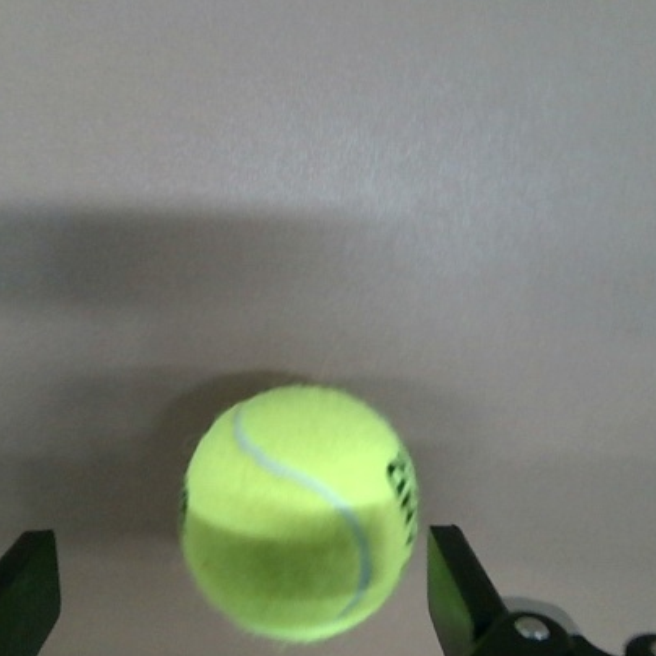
Q: how far left or right do the fingers have to go to be in line with the yellow-green tennis ball at 301,487
Reply in plain English.
A: 15 mm right to line up with the yellow-green tennis ball at 301,487.
